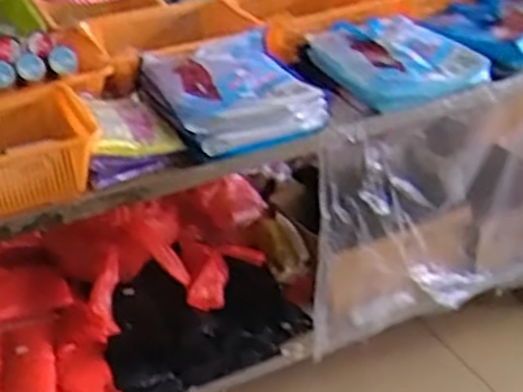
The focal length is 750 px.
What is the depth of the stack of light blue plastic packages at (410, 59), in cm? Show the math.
Edge pixels: (323, 74), (482, 54)
True span ≈ 37.5 cm
Span in the image = sqrt((482 - 323)^2 + (74 - 54)^2) = 160 px
Distance = focal length * true span / span in the image = 750 * 37.5 / 160 = 175.8 cm
